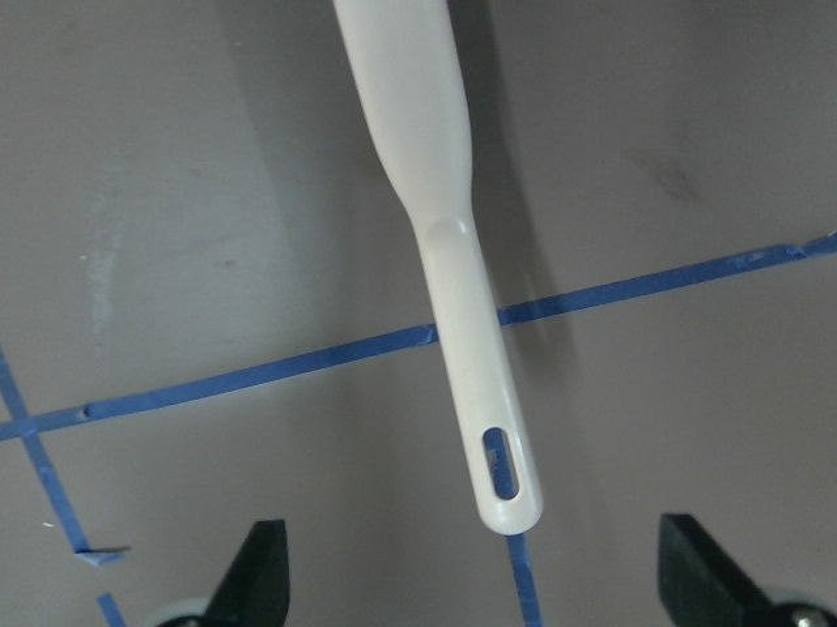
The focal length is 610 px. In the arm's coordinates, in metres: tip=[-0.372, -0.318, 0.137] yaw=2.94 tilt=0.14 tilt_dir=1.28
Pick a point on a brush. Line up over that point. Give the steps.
Brush: pixel (445, 196)
Going straight down, the gripper lands at: (458, 422)
Offset right in the picture ~ -0.003 m
Offset up in the picture ~ 0.083 m
Picture right, in the arm's axes = (cos(yaw), sin(yaw)) = (cos(2.94), sin(2.94)) = (-0.980, 0.200)
Picture up, in the arm's axes = (-sin(yaw), cos(yaw)) = (-0.200, -0.980)
Move = offset right * picture right + offset up * picture up = -0.003 * (-0.980, 0.200) + 0.083 * (-0.200, -0.980) = (-0.014, -0.082) m
Goal = tip + move = (-0.372, -0.318) + (-0.014, -0.082) = (-0.386, -0.400) m
Distance to move = sqrt((-0.014)**2 + (-0.082)**2) = 0.083 m
Lined up to begin with (within 0.02 m)? 0.083 >= 0.02, so no
